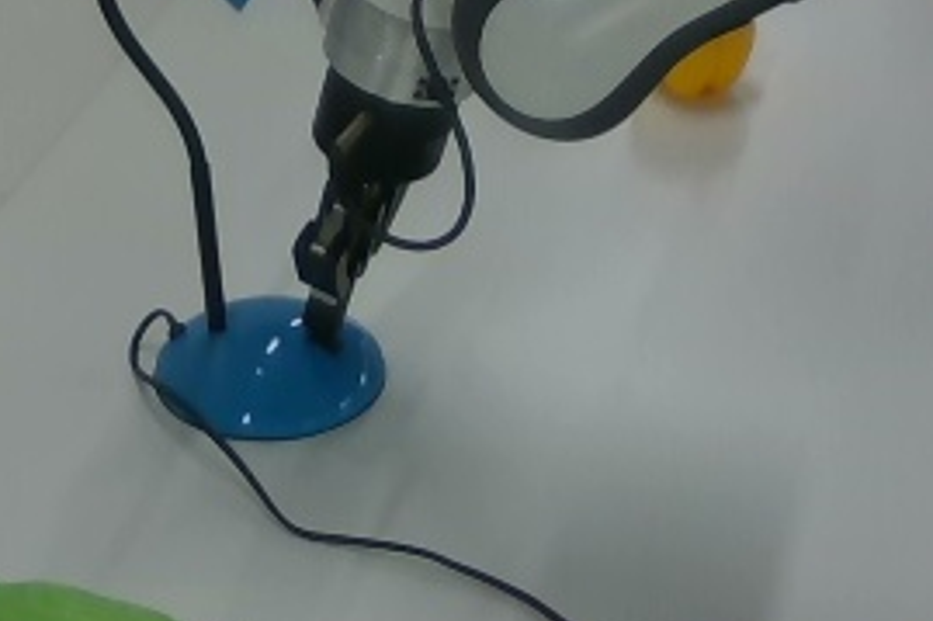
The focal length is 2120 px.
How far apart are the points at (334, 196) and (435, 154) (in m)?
0.059
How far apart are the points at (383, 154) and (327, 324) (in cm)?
13.6
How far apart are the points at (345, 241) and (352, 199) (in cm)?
3.4
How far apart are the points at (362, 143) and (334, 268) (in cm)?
7.0
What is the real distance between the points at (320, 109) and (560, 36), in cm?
21.8
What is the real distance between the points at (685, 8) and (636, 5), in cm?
2.1
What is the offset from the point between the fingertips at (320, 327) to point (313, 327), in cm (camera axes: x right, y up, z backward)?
-0.4, -0.1, 1.4
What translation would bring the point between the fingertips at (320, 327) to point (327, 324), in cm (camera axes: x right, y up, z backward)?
0.3, 0.1, 2.0
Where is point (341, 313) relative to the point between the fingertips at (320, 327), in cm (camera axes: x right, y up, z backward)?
1.2, 0.7, 1.8
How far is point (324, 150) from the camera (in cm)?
114.1
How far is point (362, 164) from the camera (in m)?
1.130
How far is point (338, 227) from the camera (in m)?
1.148
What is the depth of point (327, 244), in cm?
114.6
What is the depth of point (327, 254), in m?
1.143
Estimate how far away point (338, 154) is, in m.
1.134
